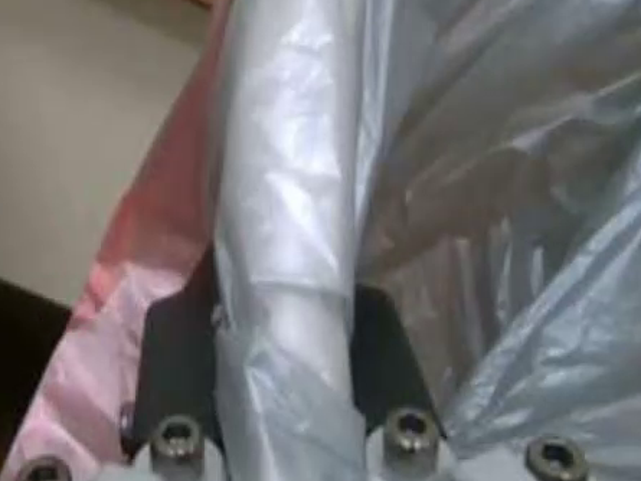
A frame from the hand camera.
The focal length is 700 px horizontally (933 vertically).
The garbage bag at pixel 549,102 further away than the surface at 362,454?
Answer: yes
